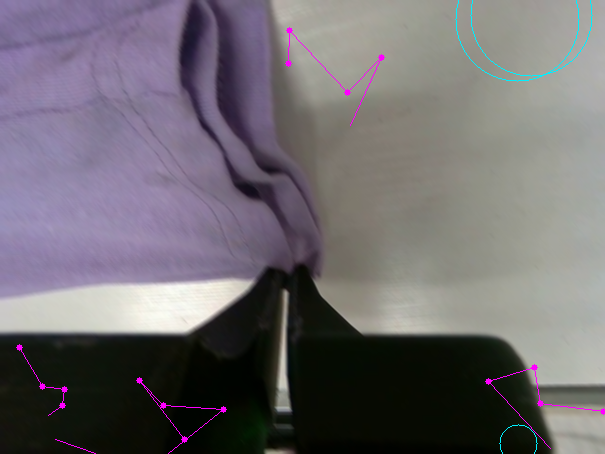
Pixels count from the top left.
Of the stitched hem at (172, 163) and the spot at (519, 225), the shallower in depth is the stitched hem at (172, 163).
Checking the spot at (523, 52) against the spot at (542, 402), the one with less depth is the spot at (523, 52).
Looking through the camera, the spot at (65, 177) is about 11 centimeters away.
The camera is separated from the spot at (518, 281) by 15 centimeters.
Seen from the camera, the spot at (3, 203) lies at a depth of 12 centimeters.
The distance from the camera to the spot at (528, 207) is 12 centimeters.
